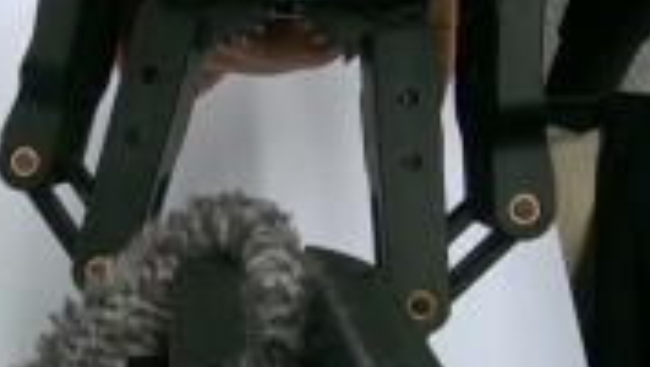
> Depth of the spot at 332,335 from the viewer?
The camera is 3.5 inches from the spot at 332,335.
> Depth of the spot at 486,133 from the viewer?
The camera is 5.3 inches from the spot at 486,133.
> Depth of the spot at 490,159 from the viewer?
The camera is 5.2 inches from the spot at 490,159.
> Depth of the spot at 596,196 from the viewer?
The camera is 16.4 inches from the spot at 596,196.
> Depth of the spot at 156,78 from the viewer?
The camera is 5.1 inches from the spot at 156,78.
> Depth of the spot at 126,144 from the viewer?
The camera is 5.1 inches from the spot at 126,144.
